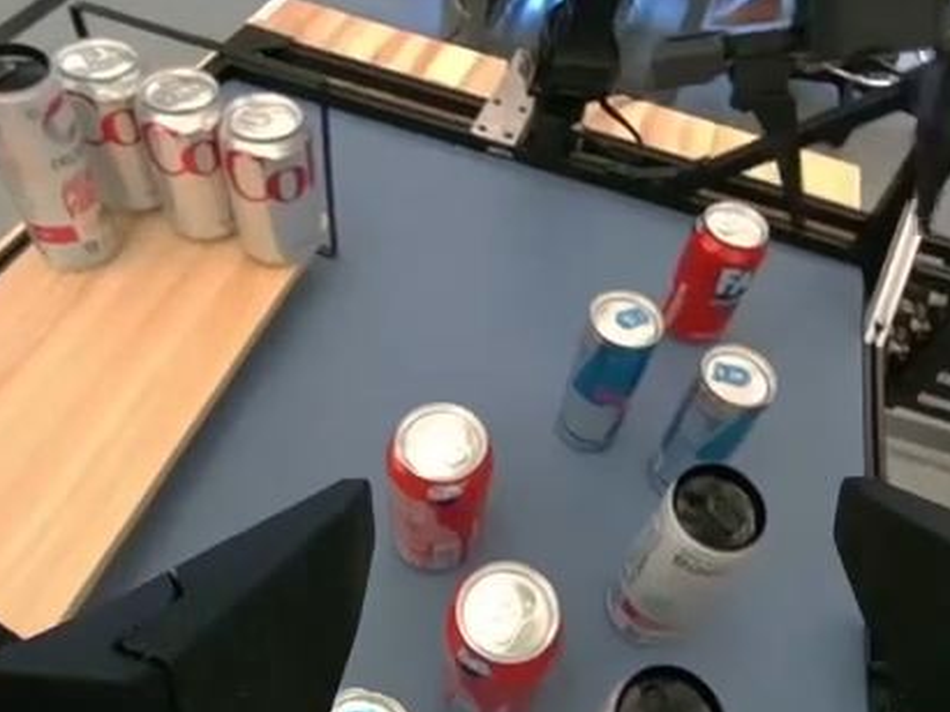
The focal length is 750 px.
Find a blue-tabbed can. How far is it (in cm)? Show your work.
Location: (625, 329)
Edges: (576, 361), (638, 380)
Span in pixels = √((638 - 576)² + (380 - 361)²) = 65 px
True span ≈ 4.6 cm
Depth = focal length × true span / span in pixels = 750 × 4.6 / 65 = 53.1 cm
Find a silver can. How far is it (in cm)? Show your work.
Location: (17, 107)
Edges: (1, 174), (79, 134)
Span in pixels = √((79 - 1)² + (174 - 134)²) = 88 px
True span ≈ 5.7 cm
Depth = focal length × true span / span in pixels = 750 × 5.7 / 88 = 48.6 cm
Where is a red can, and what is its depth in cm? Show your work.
Location: (722, 257)
Edges: (687, 340), (744, 206)
Span in pixels = √((744 - 687)² + (340 - 206)²) = 146 px
True span ≈ 13.1 cm
Depth = focal length × true span / span in pixels = 750 × 13.1 / 146 = 67.3 cm
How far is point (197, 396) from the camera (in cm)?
53.3
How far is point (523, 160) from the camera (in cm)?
83.0
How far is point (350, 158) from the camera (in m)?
0.787
